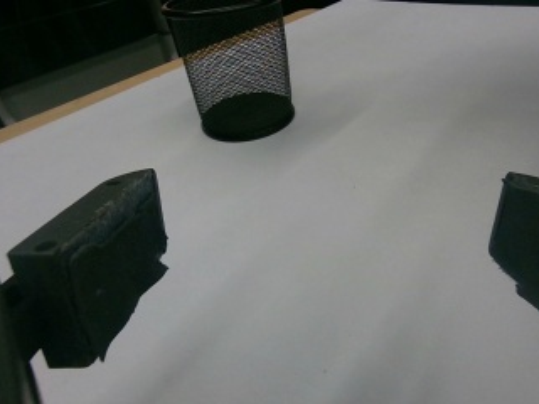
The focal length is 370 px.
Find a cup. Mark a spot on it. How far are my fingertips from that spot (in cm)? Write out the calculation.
Where the fingertips would meet: pixel (317, 186), depth ≈ 10.8 cm
Cup: pixel (228, 31), depth ≈ 24.7 cm
Ahead = object depth − fingertip depth = 24.7 − 10.8 = 13.9 cm
Right of the fingertips ≈ -5.4 cm
Down from the fingertips ≈ -11.1 cm
Total distance = √(ahead² + right² + down²) = √(13.9² + (-5.4)² + (-11.1)²) = 18.6 cm
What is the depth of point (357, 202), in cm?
22.6
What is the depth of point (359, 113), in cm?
31.8
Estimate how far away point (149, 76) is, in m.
0.506
